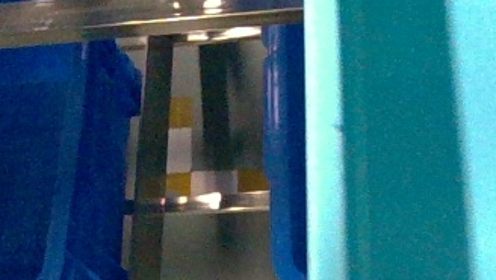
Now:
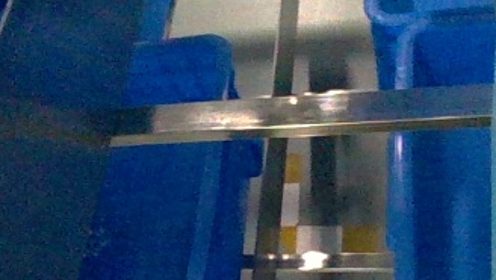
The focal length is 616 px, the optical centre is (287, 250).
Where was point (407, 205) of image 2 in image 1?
[283, 131]
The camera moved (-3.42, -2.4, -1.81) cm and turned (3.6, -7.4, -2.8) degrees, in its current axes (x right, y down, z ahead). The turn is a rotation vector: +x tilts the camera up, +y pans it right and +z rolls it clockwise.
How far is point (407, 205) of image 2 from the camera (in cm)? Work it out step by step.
Same point in image 1: (283, 131)
Lens distortion: small
Corrected for the turn = (283, 131) rotated by (-3.6, 7.4, 2.8) degrees = (367, 172)
Parallax in x = 367 - 407 = -40 px
Pixels from centre = 367 - 287 = 80 px
Depth = (focal length * move right - pixels from centre * move ahead) / parallax = (616 * (-3.42) - 80 * (-1.81)) / (-40) = (-2106.72 - (-144.8)) / (-40) = -1961.92 / (-40) = 49.0 cm
